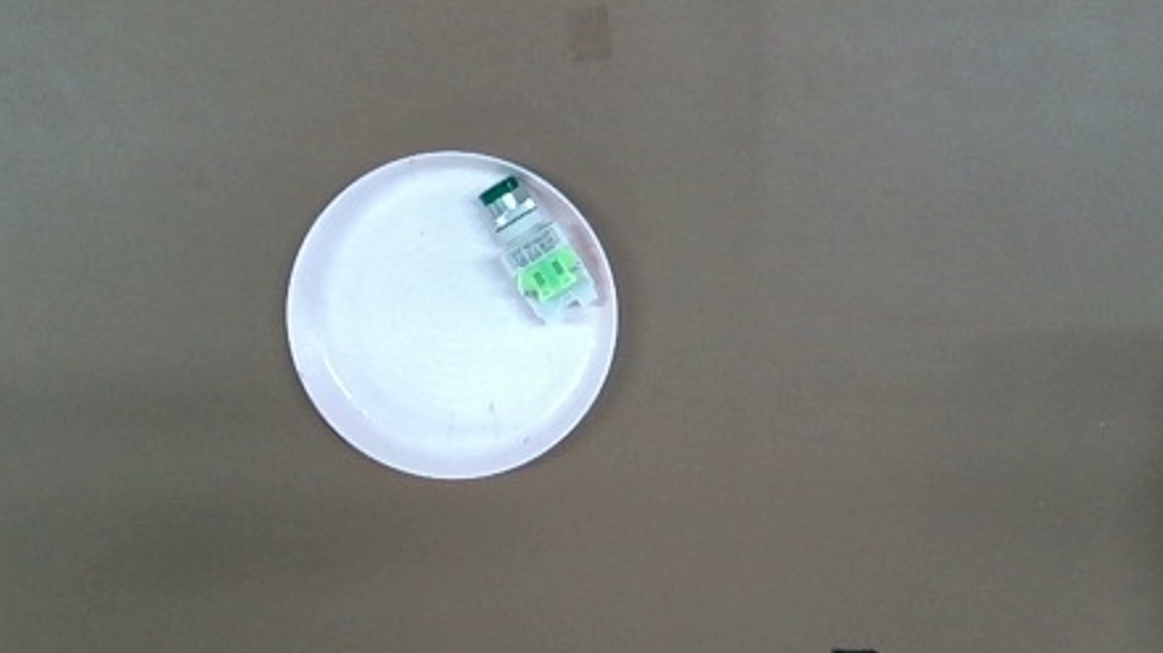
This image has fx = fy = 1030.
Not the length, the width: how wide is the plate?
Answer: 18.6 cm.
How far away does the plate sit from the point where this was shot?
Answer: 59.2 cm.
